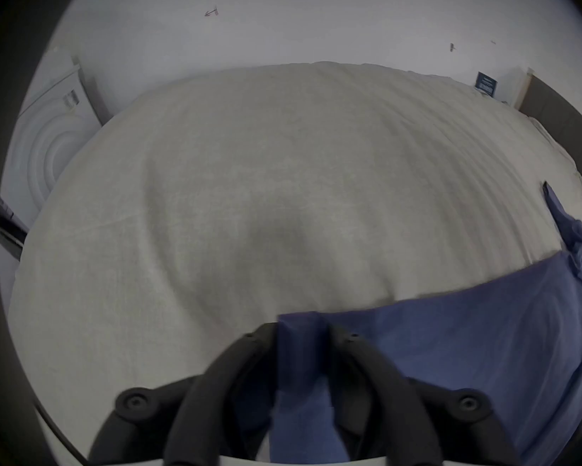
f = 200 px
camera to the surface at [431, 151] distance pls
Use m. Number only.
0.21
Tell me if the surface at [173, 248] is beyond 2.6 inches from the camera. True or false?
True.
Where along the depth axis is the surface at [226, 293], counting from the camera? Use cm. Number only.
14
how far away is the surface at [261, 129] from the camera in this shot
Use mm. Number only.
243
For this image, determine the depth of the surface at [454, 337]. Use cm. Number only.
11
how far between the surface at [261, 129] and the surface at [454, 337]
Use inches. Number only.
12
